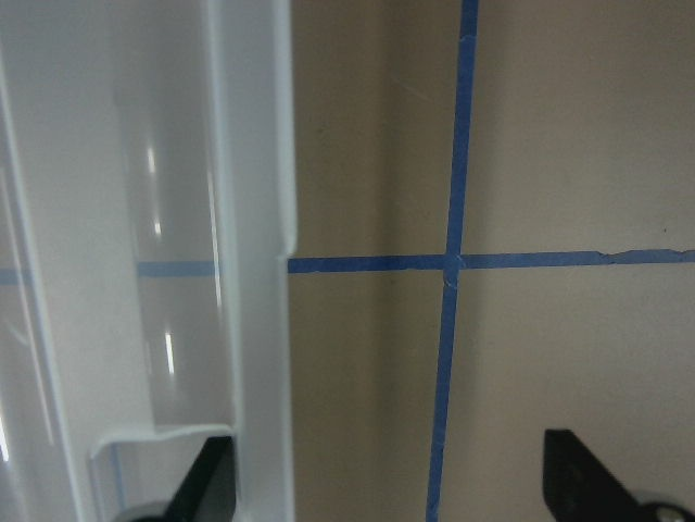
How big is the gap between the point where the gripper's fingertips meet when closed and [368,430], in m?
0.213

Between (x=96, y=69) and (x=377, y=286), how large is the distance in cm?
20.5

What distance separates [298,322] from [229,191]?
9.5 cm

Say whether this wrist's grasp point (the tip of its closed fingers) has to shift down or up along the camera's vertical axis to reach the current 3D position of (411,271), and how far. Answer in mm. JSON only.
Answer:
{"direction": "up", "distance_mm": 51}

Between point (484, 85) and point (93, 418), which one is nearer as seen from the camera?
point (484, 85)

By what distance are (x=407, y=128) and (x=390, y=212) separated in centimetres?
5.2

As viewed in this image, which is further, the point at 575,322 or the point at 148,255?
the point at 575,322

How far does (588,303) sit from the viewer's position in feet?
1.165

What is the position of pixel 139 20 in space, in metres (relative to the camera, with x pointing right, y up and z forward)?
(-0.112, 0.128, 0.269)

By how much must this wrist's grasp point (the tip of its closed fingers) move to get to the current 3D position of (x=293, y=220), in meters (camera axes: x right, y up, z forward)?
(-0.046, 0.083, 0.151)

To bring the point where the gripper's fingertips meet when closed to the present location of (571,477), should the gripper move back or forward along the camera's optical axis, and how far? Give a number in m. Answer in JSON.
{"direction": "back", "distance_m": 0.033}

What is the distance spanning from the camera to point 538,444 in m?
0.387

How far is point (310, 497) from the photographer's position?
375mm

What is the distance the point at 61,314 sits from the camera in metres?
0.310

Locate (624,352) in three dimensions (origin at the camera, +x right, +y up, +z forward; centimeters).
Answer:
(20.3, -6.8, 37.1)

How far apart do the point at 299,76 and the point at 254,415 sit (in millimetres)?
223

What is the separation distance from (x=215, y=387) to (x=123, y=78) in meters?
0.197

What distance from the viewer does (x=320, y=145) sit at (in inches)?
11.81

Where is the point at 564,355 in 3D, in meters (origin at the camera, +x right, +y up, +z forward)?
(0.155, -0.068, 0.365)

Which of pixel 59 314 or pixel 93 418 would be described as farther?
pixel 93 418

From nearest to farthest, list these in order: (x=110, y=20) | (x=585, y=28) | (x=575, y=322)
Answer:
(x=110, y=20)
(x=585, y=28)
(x=575, y=322)

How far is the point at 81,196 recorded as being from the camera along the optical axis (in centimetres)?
29.1

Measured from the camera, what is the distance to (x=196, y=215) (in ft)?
0.994

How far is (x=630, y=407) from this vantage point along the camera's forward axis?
1.270ft

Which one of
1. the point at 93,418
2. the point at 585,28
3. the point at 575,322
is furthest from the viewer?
the point at 575,322

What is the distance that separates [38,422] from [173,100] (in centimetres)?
22.7

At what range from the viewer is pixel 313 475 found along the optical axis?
369mm
